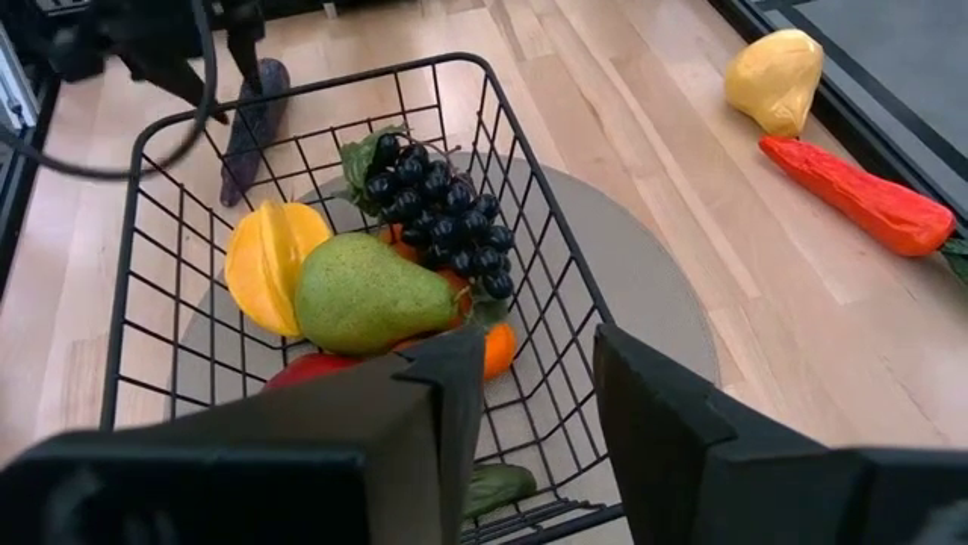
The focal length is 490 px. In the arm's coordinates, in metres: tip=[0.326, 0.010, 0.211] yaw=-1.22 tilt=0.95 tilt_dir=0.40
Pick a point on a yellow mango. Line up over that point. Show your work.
Yellow mango: at (268, 261)
Where the gripper would land: (522, 508)
Error right in the picture ≈ -0.159 m
Error up in the picture ≈ 0.135 m
Picture right, in the arm's axes = (cos(yaw), sin(yaw)) = (cos(-1.22), sin(-1.22)) = (0.344, -0.939)
Picture up, in the arm's axes = (-sin(yaw), cos(yaw)) = (0.939, 0.344)
Move = error right × picture right + error up × picture up = -0.159 × (0.344, -0.939) + 0.135 × (0.939, 0.344) = (0.072, 0.196) m
New position = tip + move = (0.326, 0.010) + (0.072, 0.196) = (0.398, 0.206) m
Length of the move = √(0.072² + 0.196²) = 0.209 m
Lined up to begin with (within 0.02 m)? 0.209 ≥ 0.02, so no
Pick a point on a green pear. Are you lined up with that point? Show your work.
Green pear: at (371, 295)
Where the gripper would land: (522, 508)
Error right in the picture ≈ -0.085 m
Error up in the picture ≈ 0.102 m
Picture right, in the arm's axes = (cos(yaw), sin(yaw)) = (cos(-1.22), sin(-1.22)) = (0.344, -0.939)
Picture up, in the arm's axes = (-sin(yaw), cos(yaw)) = (0.939, 0.344)
Move = error right × picture right + error up × picture up = -0.085 × (0.344, -0.939) + 0.102 × (0.939, 0.344) = (0.067, 0.115) m
New position = tip + move = (0.326, 0.010) + (0.067, 0.115) = (0.393, 0.125) m
Length of the move = √(0.067² + 0.115²) = 0.133 m
Lined up (within 0.02 m)? 0.133 ≥ 0.02, so no
